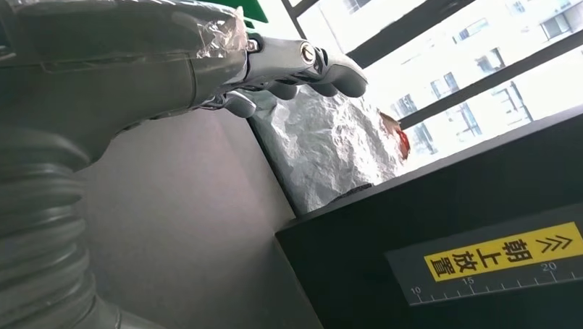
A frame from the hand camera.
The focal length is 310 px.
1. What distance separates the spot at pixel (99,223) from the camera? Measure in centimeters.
16.7 centimeters
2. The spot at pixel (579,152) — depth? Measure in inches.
7.1 inches
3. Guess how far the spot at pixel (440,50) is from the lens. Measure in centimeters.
242.7 centimeters
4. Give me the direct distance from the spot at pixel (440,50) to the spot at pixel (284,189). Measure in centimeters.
255.4 centimeters
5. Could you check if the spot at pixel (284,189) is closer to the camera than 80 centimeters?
Yes
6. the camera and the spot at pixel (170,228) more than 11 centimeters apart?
Yes
